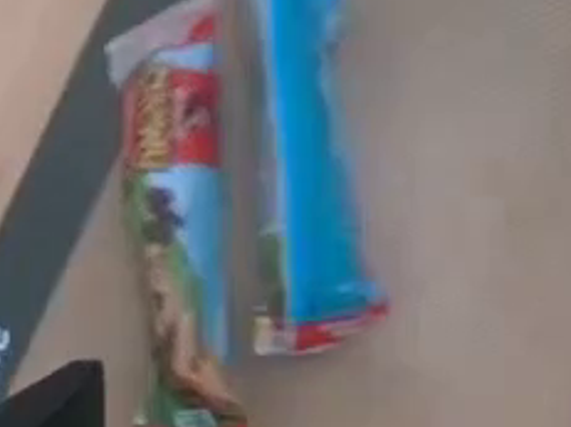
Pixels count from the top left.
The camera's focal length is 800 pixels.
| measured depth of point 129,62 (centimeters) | 25.4 |
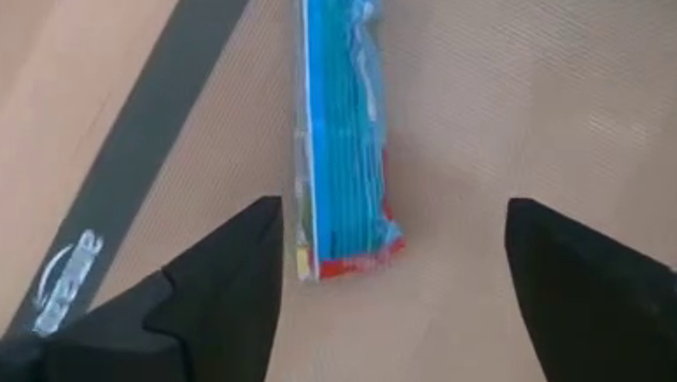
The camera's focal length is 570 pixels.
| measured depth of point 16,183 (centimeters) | 22.3 |
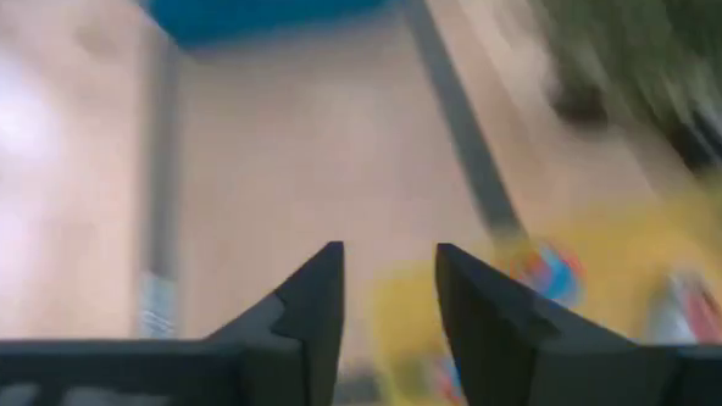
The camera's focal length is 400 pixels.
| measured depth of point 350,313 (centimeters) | 26.4 |
